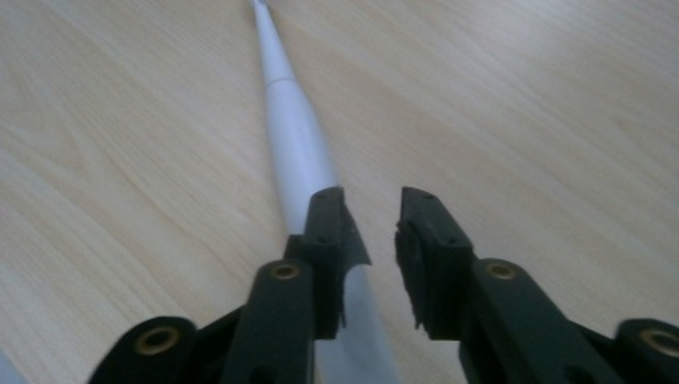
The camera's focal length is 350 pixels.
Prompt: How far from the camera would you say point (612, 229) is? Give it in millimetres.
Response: Close to 156 millimetres.

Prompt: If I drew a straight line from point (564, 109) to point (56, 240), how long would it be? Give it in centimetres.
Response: I'd say 24.8 centimetres.

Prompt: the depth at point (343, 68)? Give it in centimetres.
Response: The camera is 18.3 centimetres from point (343, 68).

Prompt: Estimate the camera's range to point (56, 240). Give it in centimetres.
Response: 14.9 centimetres from the camera.

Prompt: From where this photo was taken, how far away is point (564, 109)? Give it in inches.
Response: Around 7.0 inches.

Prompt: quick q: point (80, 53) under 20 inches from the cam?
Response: Yes

